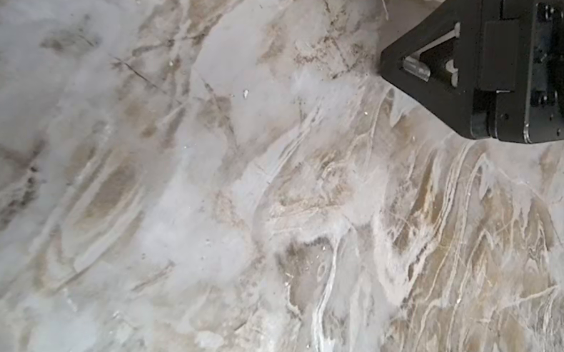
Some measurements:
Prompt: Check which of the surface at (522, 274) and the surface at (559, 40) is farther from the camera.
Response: the surface at (522, 274)

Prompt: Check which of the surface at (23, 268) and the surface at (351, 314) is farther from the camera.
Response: the surface at (351, 314)

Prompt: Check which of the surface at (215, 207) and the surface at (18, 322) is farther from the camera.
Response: the surface at (215, 207)

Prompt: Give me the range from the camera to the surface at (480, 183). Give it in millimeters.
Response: around 315 mm

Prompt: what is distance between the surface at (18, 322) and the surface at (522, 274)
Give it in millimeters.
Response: around 311 mm

